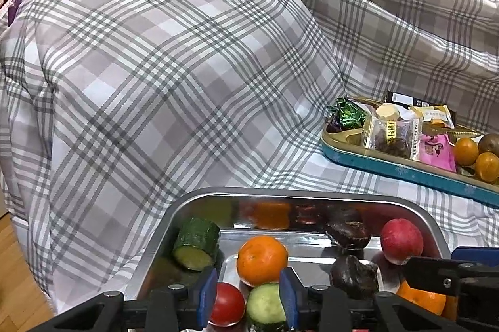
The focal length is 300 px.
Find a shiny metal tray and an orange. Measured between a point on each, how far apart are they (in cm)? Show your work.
Shiny metal tray: at (228, 206), depth: about 28.5 cm
Orange: at (261, 260), depth: about 22.1 cm
Gap in the image plane: about 5.0 cm
Depth gap = 28.5 - 22.1 = 6.4 cm
Total distance = sqrt(gap in the image plane^2 + depth gap^2) = sqrt(5.0^2 + 6.4^2) = 8.1 cm
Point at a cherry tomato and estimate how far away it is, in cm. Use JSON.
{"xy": [228, 310], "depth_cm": 19.4}
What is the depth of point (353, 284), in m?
0.21
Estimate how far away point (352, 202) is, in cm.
26.8
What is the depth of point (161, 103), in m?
0.27
